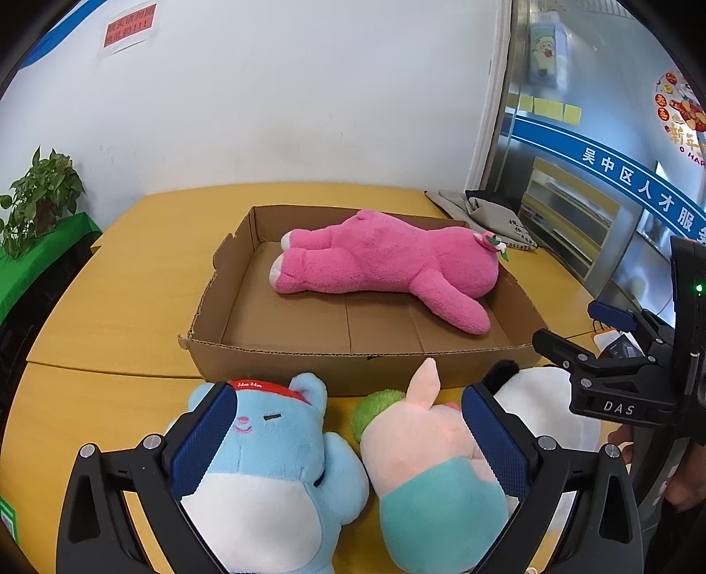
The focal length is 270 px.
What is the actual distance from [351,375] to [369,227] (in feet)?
0.703

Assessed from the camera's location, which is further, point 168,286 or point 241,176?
point 241,176

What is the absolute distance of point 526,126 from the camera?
0.720 m

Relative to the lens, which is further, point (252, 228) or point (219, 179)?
point (219, 179)

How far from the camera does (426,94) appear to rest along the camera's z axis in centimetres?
72.5

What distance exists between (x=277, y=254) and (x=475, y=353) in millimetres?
378

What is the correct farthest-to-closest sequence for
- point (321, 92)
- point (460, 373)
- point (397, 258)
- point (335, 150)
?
point (335, 150)
point (321, 92)
point (397, 258)
point (460, 373)

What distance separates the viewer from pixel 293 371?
0.249 metres

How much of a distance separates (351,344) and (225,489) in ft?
0.801

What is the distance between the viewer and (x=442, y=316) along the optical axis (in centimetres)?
36.9

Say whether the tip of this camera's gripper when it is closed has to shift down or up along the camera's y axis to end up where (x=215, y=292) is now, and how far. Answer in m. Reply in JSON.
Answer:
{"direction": "up", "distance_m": 0.050}

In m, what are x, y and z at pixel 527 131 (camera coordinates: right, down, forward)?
(0.692, -0.668, 0.725)

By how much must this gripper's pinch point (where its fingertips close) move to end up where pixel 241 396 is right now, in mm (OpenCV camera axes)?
(-83, 36, 59)

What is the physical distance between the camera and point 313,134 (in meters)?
0.801

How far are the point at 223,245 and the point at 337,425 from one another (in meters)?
0.282

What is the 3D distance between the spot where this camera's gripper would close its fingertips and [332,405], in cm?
17.3

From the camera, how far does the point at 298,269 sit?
379mm

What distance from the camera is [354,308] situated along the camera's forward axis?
40.4cm

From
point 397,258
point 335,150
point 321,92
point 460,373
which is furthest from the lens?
point 335,150

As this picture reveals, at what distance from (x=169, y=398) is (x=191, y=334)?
10.1 cm

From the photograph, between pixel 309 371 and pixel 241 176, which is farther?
pixel 241 176

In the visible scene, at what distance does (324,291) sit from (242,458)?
10.69 inches

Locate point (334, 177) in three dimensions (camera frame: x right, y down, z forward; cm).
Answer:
(-5.4, -46.4, 91.9)

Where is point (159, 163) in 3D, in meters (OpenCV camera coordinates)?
(-0.734, -0.545, 0.758)

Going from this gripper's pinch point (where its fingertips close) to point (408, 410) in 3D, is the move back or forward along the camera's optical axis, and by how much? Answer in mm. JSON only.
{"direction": "forward", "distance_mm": 77}

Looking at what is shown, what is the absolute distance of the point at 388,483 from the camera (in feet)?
0.564

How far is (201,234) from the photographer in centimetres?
55.5
